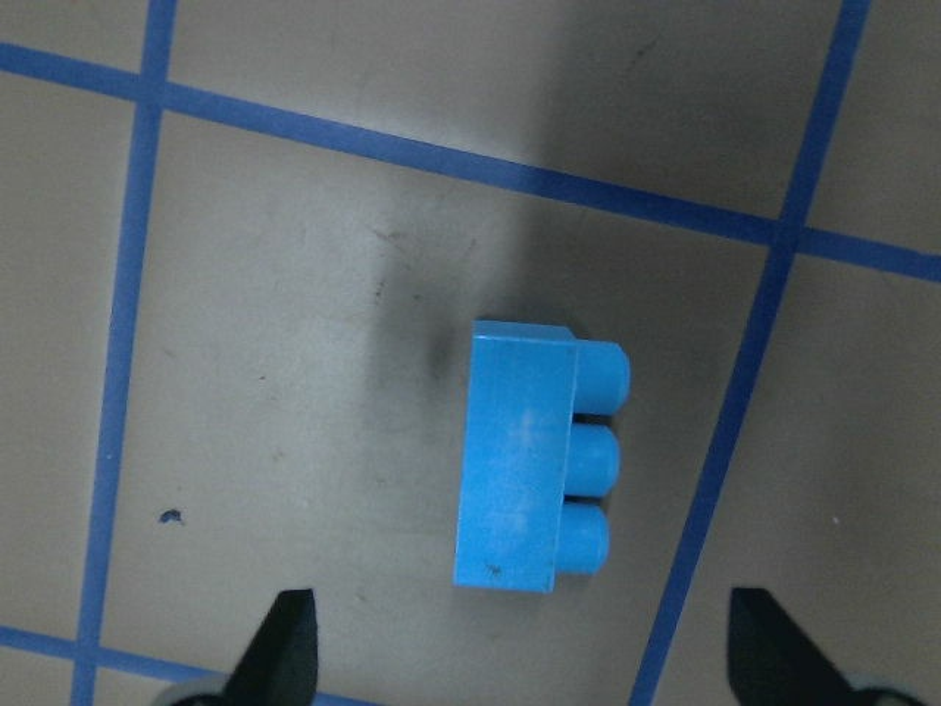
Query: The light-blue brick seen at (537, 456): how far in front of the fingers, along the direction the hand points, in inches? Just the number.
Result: 3.2
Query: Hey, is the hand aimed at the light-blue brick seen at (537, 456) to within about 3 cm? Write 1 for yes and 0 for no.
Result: 1
